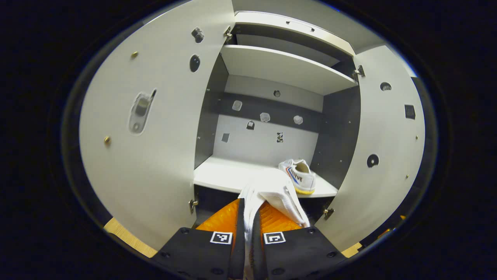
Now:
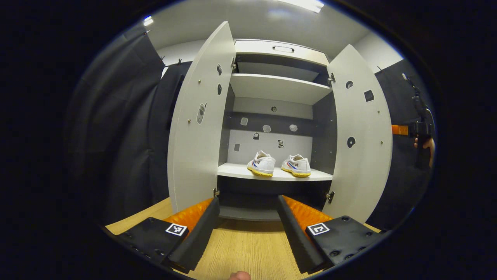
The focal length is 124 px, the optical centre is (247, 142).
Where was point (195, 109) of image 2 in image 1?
[122, 111]
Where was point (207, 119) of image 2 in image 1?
[162, 119]
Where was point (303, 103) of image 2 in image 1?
[313, 91]
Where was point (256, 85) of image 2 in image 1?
[258, 61]
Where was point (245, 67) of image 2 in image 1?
[247, 38]
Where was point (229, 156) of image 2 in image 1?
[215, 148]
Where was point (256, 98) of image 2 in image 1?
[256, 78]
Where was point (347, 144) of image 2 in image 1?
[367, 161]
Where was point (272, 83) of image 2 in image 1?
[281, 60]
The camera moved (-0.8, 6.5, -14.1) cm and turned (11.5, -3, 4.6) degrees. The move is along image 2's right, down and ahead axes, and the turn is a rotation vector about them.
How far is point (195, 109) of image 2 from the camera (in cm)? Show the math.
In image 1: (122, 111)
Lens distortion: too large to triangulate
Depth by eye ≈ 21.6 cm
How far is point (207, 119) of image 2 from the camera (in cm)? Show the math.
In image 1: (162, 119)
Lens distortion: too large to triangulate
Depth by eye ≈ 28.6 cm
